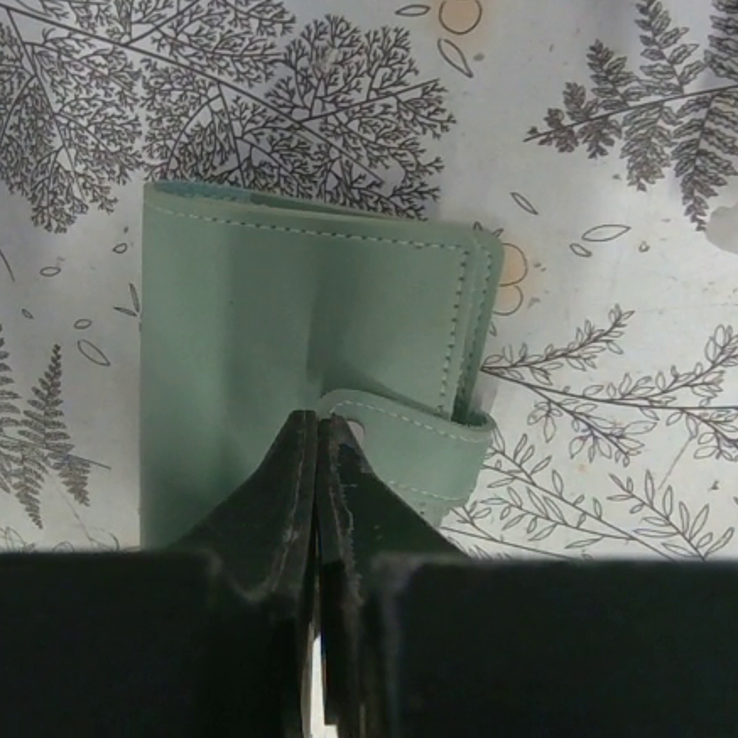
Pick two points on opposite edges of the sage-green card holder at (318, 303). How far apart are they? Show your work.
Real size ≈ 7.8 cm
Edges: (142, 364), (476, 369)
Size in the image = √((476 - 142)² + (369 - 364)²) = 334 px
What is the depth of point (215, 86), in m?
0.160
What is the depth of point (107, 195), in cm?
17.4
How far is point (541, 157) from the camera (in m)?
0.151
